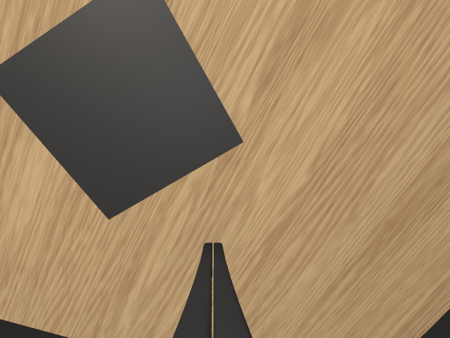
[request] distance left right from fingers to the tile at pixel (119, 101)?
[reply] left 41mm
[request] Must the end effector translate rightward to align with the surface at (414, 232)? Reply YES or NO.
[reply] YES
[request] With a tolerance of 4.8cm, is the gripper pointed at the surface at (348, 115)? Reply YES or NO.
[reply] NO
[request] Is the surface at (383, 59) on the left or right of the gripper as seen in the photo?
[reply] right
